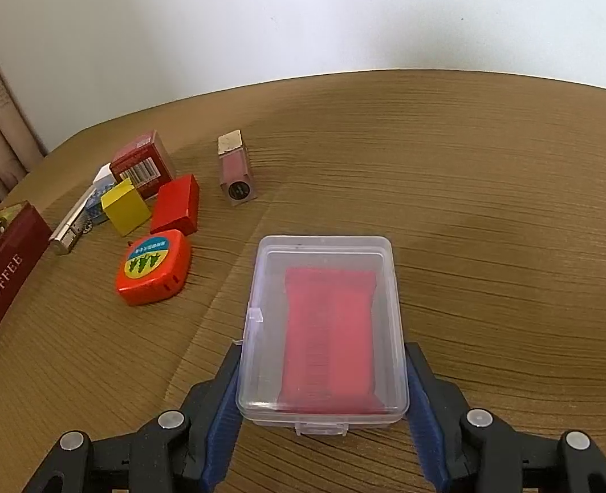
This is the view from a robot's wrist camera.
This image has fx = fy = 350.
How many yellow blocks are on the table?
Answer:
There is one yellow block.
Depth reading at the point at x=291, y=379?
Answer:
The camera is 9.6 centimeters from the point at x=291, y=379.
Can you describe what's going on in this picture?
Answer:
A black gripper with blue pads is positioned around an item over a brown wood-grain surface. Off to the left is a cluster of small things, including a yellow block, a red block, some boxes and a rounded red-orange container with a picture on it. A pale wall is visible behind the surface.
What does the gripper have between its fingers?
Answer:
A clear plastic case with something red inside
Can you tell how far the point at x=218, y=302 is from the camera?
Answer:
Roughly 19.1 centimeters.
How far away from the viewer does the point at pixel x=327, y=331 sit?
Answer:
Roughly 10.4 centimeters.
